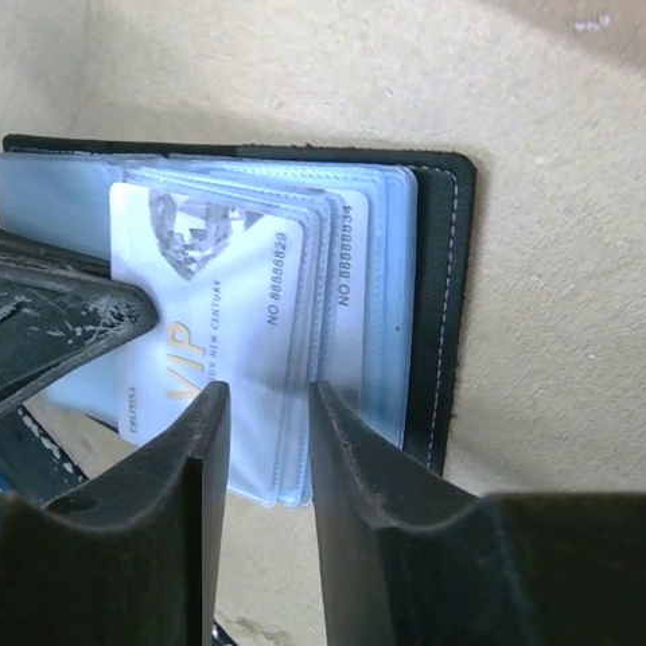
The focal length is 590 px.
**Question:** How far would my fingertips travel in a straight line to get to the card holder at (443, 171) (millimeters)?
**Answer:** 67

